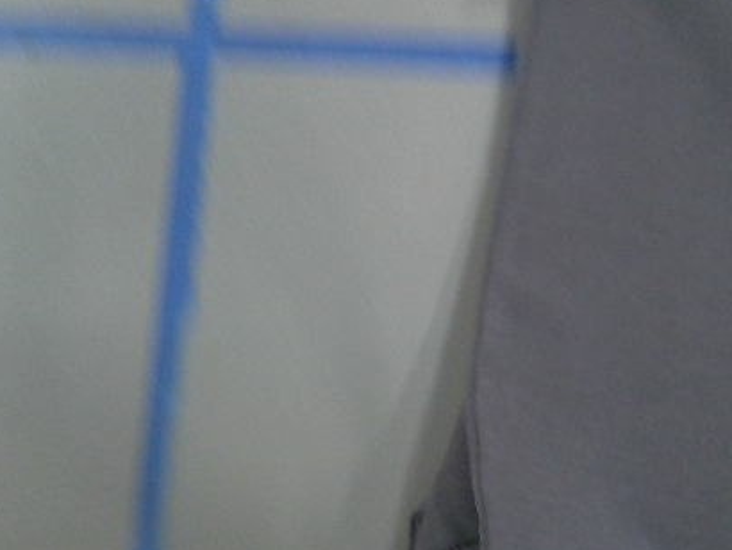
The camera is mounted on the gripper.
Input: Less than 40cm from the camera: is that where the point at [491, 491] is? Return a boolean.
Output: true
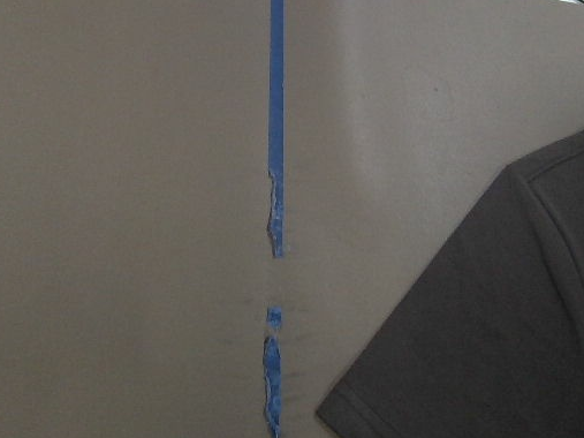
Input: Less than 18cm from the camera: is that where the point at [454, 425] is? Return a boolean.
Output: false
